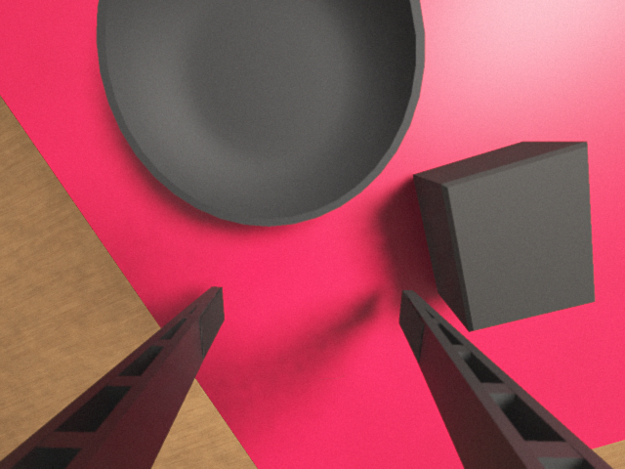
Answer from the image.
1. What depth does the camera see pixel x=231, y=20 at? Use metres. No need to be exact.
0.11 m.
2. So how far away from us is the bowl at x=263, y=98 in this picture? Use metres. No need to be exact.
0.12 m.
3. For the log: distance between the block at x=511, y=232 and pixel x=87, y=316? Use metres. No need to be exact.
1.47 m.
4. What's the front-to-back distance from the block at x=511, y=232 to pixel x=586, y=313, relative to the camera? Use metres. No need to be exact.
0.05 m.
